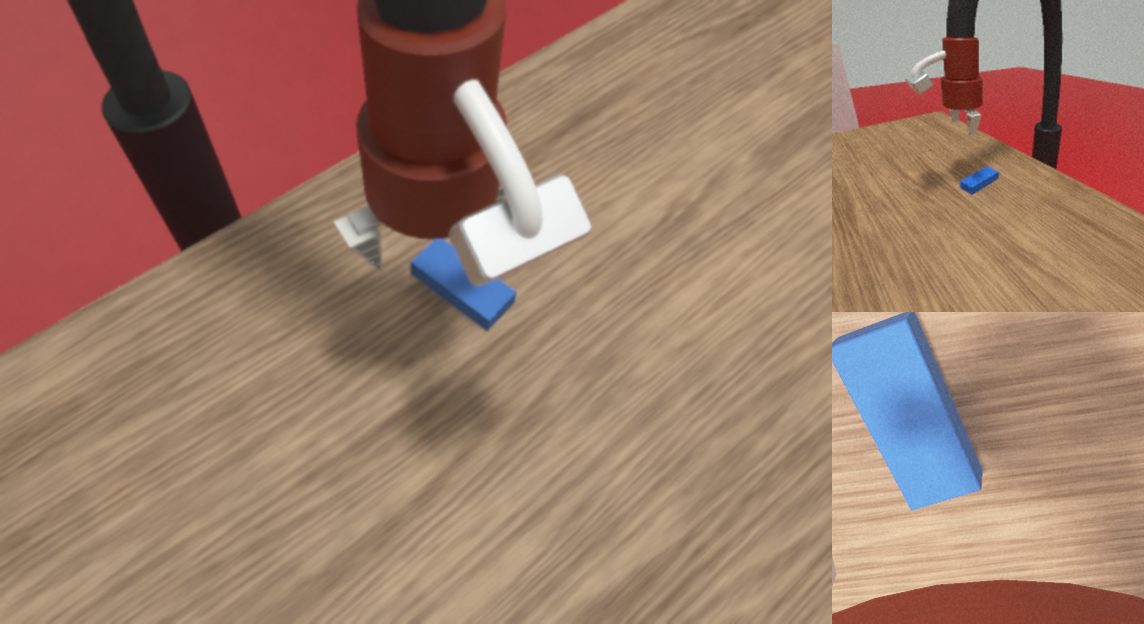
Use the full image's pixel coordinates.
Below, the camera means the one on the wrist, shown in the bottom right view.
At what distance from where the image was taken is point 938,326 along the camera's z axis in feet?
0.701

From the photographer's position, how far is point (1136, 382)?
225 mm

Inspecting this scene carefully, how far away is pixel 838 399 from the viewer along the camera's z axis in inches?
9.15

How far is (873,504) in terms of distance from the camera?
0.863ft

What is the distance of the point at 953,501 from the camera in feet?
0.857

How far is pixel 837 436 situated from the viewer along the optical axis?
0.796ft

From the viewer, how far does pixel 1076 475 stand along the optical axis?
25.1 cm

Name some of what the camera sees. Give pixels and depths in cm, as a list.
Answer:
- block [908, 409]: 21.3 cm

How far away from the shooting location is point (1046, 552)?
0.278 m
